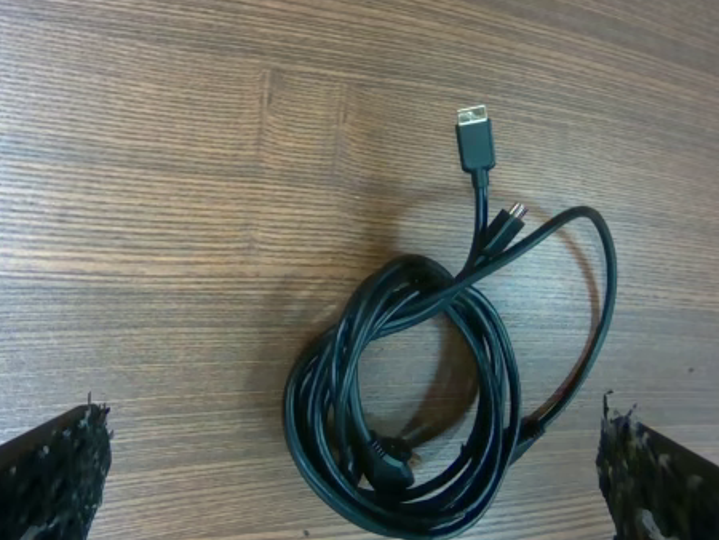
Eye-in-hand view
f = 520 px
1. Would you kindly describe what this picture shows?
A black cable with metal-tipped connectors lies coiled on a brown wood-grain surface, with dark, ragged-tipped gripper fingers visible at the lower left and right edges.
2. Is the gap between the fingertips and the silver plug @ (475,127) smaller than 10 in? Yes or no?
yes
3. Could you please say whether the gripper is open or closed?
The gripper is open.
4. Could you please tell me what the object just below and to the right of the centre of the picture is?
It is a coiled black cable.
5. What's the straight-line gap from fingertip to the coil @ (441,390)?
The gap is 7.8 in.
